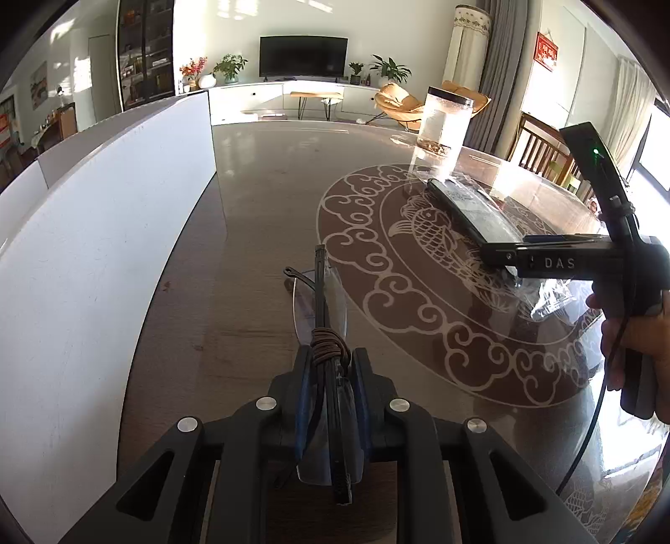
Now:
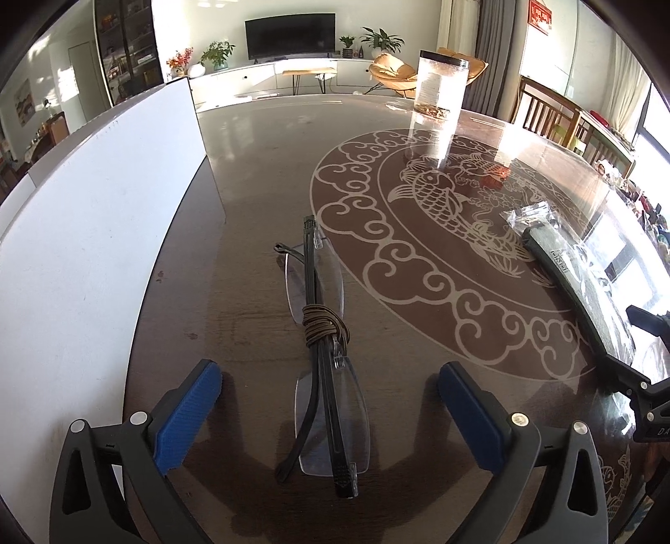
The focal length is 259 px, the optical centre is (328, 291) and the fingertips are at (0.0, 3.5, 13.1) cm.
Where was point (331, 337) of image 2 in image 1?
[335, 358]
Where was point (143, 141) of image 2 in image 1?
[162, 150]
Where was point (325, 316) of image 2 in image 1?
[332, 339]
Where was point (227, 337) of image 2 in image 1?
[231, 352]
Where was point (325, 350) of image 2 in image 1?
[331, 369]
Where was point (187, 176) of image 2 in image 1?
[198, 190]
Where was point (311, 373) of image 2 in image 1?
[315, 390]
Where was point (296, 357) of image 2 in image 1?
[299, 375]
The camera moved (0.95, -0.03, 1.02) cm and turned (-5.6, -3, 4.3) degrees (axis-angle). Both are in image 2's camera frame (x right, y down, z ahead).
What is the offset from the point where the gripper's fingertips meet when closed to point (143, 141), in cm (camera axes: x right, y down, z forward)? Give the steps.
Match in image 1: (162, 150)
Lens distortion: too large to triangulate
Depth ≈ 12.0 cm
Right of the camera ≈ -12.7 cm
Down from the camera ≈ -10.3 cm
Offset = (right, down, depth) − fingertips = (-12.7, -10.3, 12.0) − (0.0, 3.5, 13.1) = (-12.7, -13.8, -1.1) cm
Would closing now pinch that exact spot? no
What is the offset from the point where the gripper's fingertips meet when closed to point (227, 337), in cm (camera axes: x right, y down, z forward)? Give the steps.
Match in image 1: (231, 352)
Lens distortion: small
Corrected for the turn = (231, 352) rotated by (5.6, 3, -4.3) degrees = (252, 331)
Parallax in x = 252 − 227 = 25 px
Pixels from centre = 252 − 328 = -76 px
Depth = (focal length × move right − pixels from centre × move ahead) / parallax = (259 × 0.95 − (-76) × 1.02) / 25 = (246.05 − (-77.52)) / 25 = 323.57 / 25 = 12.9 cm
Right of the camera ≈ -5.5 cm
Down from the camera ≈ 2.5 cm
Offset = (right, down, depth) − fingertips = (-5.5, 2.5, 12.9) − (0.0, 3.5, 13.1) = (-5.5, -1.0, -0.2) cm
Would closing now pinch that exact spot? no
